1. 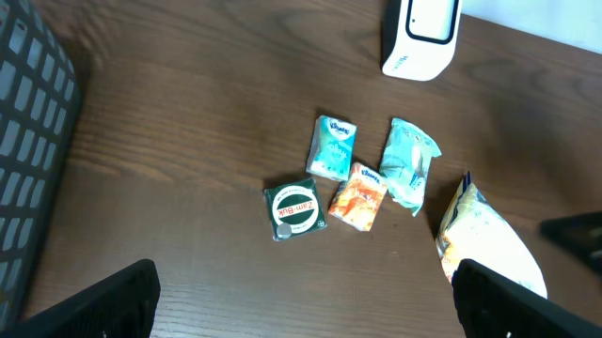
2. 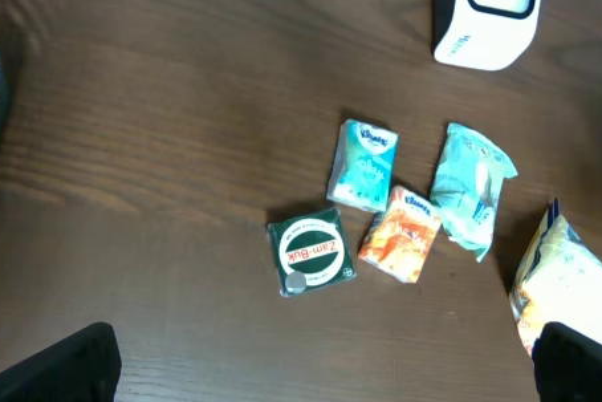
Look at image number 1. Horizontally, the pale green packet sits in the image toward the right.
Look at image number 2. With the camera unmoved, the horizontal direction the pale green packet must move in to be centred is left.
